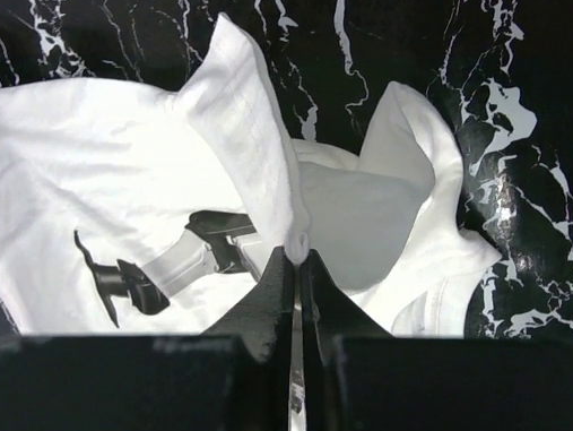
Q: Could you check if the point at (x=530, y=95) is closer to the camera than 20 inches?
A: Yes.
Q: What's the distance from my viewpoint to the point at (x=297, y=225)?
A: About 5.9 inches.
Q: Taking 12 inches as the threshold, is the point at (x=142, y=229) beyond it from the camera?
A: Yes.
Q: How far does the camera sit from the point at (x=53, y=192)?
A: About 17.9 inches.
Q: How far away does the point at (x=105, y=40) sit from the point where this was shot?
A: About 13.8 inches.
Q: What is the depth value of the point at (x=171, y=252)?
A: About 16.3 inches.
